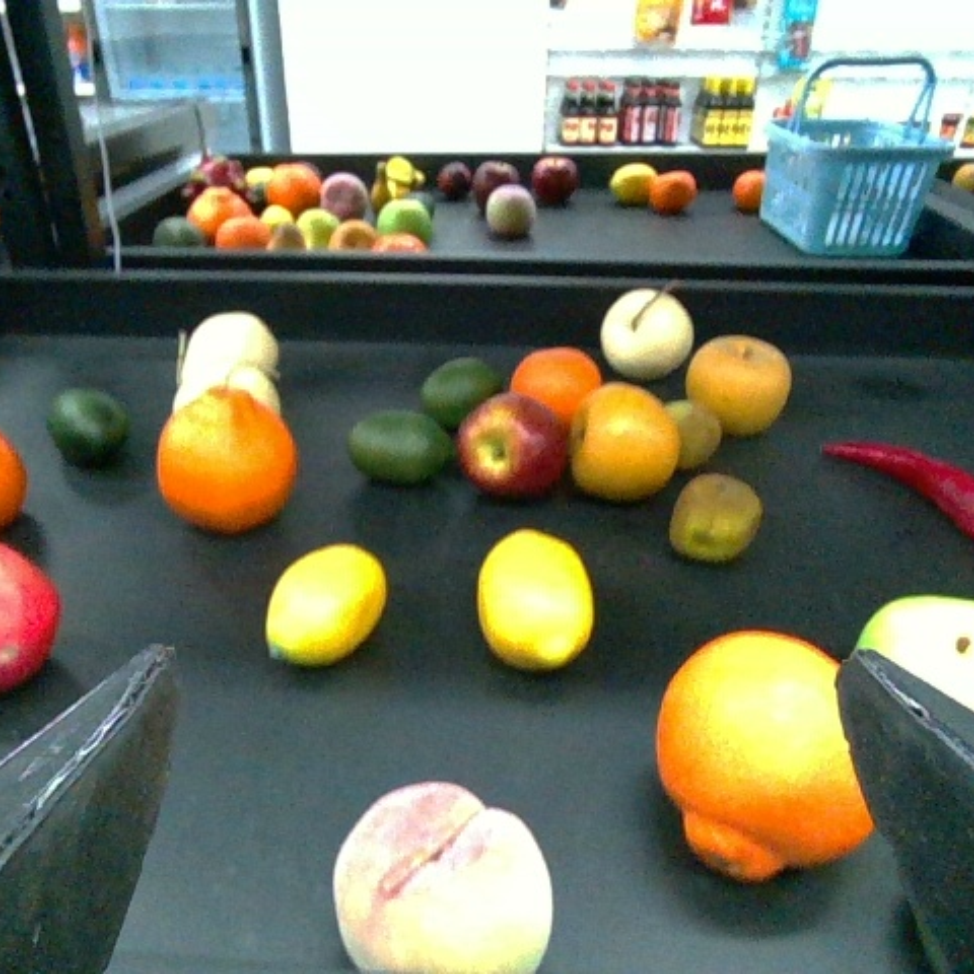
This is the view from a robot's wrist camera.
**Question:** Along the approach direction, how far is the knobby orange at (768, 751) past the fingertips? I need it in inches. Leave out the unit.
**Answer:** 5.9

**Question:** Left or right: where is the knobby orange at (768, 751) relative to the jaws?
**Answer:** right

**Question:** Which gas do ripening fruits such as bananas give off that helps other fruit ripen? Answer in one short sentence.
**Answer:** Ripening fruits give off ethylene gas.

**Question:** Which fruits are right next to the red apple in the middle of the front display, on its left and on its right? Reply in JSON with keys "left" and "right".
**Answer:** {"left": "dark green oval fruit", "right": "round golden-brown fruit"}

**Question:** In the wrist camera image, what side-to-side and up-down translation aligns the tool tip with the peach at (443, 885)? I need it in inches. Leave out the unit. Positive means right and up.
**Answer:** [-0.2, -7.2]

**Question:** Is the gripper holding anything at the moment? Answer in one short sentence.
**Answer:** No, its jaws are open and it isn't holding anything.

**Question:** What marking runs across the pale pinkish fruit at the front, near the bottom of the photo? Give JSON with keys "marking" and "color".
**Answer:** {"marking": "a long crease", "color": "reddish"}

